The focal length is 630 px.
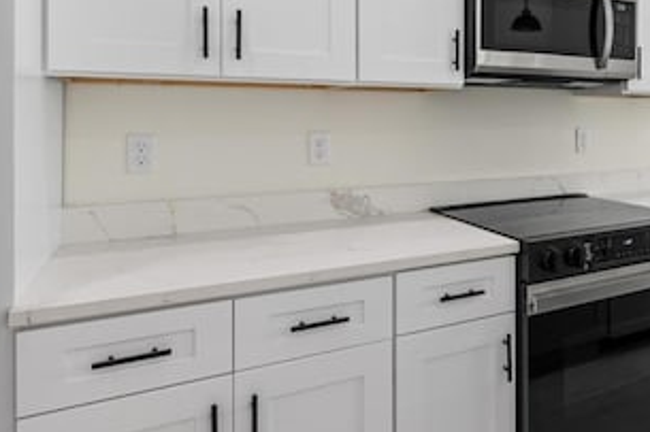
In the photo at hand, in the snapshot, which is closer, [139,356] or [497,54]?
[139,356]

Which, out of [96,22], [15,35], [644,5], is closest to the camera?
[15,35]

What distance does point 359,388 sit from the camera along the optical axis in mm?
1744

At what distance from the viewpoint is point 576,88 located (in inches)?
93.9

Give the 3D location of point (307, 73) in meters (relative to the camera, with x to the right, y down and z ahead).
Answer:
(-0.05, -0.44, 1.91)

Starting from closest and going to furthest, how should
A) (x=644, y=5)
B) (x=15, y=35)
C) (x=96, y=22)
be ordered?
(x=15, y=35) < (x=96, y=22) < (x=644, y=5)

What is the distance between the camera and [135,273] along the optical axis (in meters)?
1.72

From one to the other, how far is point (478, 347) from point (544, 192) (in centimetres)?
109

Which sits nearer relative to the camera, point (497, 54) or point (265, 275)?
point (265, 275)

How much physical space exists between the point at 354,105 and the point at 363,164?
0.23 meters

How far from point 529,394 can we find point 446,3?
1274mm

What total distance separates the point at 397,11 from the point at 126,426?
1335 mm

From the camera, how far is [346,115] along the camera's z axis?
92.1 inches

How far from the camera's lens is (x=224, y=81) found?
75.3 inches

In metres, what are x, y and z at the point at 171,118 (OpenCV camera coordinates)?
(-0.48, -0.33, 2.15)

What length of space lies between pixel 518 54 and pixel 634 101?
1175 mm

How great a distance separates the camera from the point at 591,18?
7.09 feet

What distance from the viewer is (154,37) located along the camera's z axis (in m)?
1.78

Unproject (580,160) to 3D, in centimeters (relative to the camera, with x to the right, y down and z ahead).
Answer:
(119, -25, 276)

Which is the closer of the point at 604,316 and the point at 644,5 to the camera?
the point at 604,316

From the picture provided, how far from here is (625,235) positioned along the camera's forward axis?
1.93 metres

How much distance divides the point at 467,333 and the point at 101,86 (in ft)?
4.39

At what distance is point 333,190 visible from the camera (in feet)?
7.67
